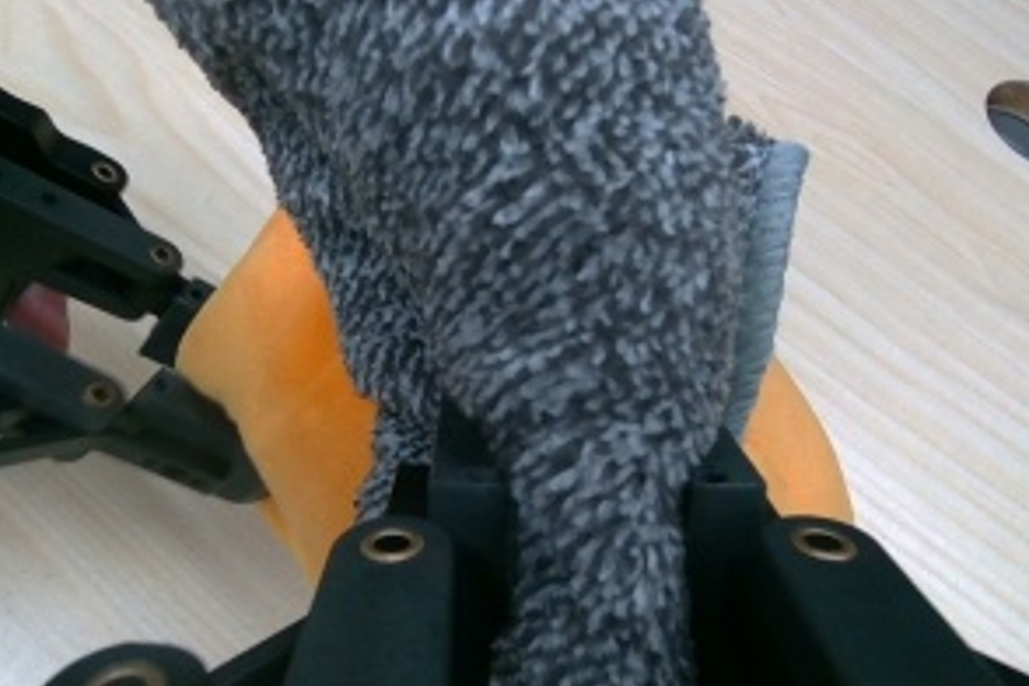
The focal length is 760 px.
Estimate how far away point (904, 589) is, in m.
0.066
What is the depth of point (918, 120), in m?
0.319
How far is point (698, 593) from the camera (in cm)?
7.8
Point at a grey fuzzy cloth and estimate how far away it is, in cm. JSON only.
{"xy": [540, 208], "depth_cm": 7.2}
